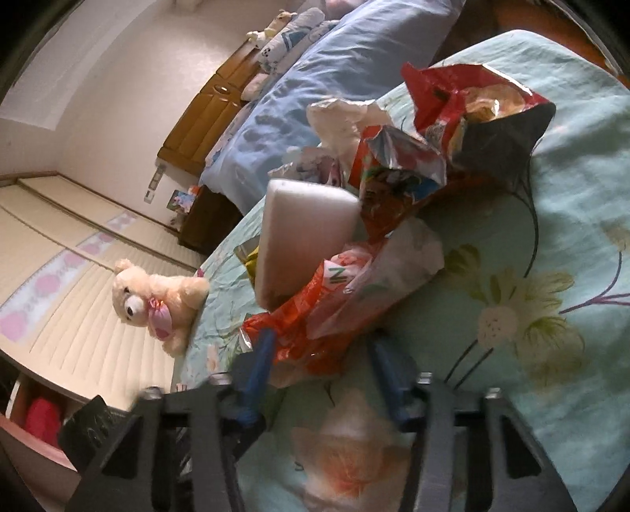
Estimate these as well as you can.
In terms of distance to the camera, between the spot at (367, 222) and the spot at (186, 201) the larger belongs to the spot at (186, 201).
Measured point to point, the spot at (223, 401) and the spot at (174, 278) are 454 mm apart.
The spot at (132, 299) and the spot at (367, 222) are 450 mm apart.
